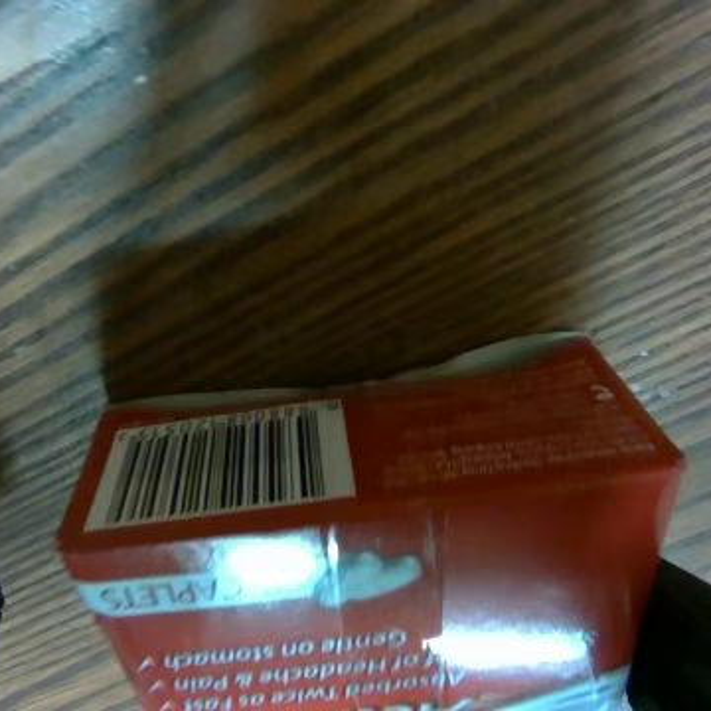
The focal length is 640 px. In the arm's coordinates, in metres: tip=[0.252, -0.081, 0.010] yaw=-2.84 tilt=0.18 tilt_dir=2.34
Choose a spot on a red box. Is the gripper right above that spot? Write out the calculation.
Red box: pixel (360, 546)
Where the gripper would land: (293, 587)
Error right in the picture ≈ 0.006 m
Error up in the picture ≈ 0.024 m
Picture right, in the arm's axes = (cos(yaw), sin(yaw)) = (cos(-2.84), sin(-2.84)) = (-0.955, -0.297)
Picture up, in the arm's axes = (-sin(yaw), cos(yaw)) = (0.297, -0.955)
Move = error right * picture right + error up * picture up = 0.006 * (-0.955, -0.297) + 0.024 * (0.297, -0.955) = (0.001, -0.025) m
Goal = tip + move = (0.252, -0.081) + (0.001, -0.025) = (0.253, -0.106) m
Distance to move = sqrt(0.001^2 + (-0.025)^2) = 0.025 m
Lined up (within 0.02 m)? 0.025 >= 0.02, so no
